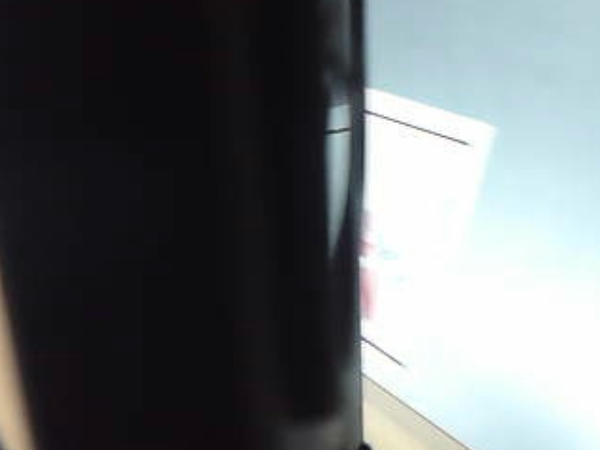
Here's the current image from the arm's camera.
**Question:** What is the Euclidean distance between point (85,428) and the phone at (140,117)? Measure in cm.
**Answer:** 2.2 centimeters

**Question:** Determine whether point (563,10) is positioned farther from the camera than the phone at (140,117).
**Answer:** Yes.

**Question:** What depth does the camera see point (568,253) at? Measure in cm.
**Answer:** I'd say 23.8 centimeters.

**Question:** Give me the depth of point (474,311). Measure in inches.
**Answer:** Around 10.4 inches.

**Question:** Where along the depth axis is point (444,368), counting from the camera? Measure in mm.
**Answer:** Around 272 millimeters.

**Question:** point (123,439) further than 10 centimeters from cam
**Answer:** No.

